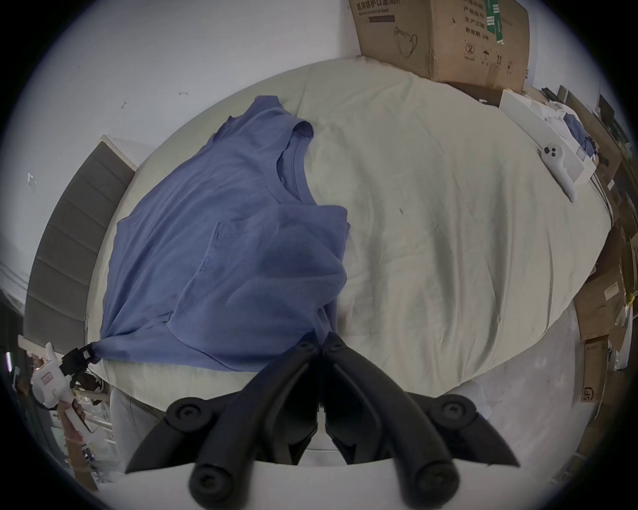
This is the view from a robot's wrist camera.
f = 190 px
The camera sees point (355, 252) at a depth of 17.7cm.
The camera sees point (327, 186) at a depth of 21.7cm.
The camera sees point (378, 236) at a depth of 17.7cm.
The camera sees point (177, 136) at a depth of 61.3cm.
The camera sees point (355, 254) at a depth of 17.6cm.
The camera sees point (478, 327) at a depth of 12.0cm.
